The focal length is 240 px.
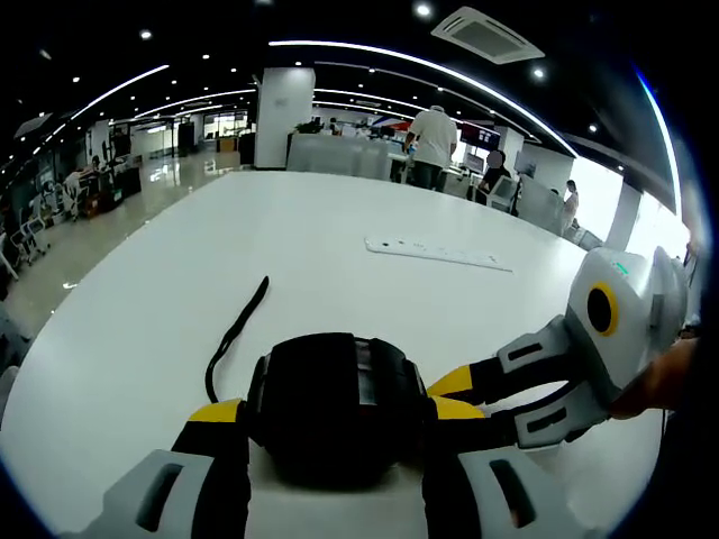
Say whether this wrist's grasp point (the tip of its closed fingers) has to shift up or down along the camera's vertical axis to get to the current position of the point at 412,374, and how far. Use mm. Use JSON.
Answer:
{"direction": "up", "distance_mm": 18}

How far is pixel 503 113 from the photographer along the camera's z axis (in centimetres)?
382.6

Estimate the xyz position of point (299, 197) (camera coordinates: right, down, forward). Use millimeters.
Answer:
(-109, -204, 528)

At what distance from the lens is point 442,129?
2.227 m

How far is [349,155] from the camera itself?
0.950 meters

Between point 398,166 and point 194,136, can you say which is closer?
point 398,166

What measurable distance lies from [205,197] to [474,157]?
4.305 metres

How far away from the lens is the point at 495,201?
258.8 cm

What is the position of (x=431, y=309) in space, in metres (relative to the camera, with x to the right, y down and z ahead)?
(0.098, 0.029, 0.257)

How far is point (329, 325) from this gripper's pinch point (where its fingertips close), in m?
0.108

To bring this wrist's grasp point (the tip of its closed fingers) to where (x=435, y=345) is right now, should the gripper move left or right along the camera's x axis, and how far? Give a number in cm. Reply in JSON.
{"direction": "right", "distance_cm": 8.3}

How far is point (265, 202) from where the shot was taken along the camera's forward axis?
0.475 meters

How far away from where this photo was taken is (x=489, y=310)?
10.60 inches

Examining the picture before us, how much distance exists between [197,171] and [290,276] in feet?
16.209

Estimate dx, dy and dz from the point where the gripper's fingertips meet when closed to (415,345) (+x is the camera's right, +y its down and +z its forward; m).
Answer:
(0.061, -0.001, 0.096)

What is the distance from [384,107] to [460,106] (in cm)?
208.8

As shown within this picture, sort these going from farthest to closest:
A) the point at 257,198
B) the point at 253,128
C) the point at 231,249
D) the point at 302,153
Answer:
the point at 253,128
the point at 302,153
the point at 257,198
the point at 231,249

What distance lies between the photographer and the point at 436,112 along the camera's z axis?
7.067 feet

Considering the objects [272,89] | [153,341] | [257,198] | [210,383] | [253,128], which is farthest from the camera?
[253,128]

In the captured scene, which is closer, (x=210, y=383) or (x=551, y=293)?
(x=210, y=383)

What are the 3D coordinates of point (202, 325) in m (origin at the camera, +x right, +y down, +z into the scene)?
(-0.134, 0.039, 0.193)

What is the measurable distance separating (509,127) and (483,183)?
426.1cm

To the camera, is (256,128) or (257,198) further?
(256,128)

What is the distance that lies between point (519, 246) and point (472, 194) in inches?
123.92

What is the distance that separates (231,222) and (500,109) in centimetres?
662.3

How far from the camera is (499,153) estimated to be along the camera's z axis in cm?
252.6

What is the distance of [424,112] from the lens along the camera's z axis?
223.9 cm
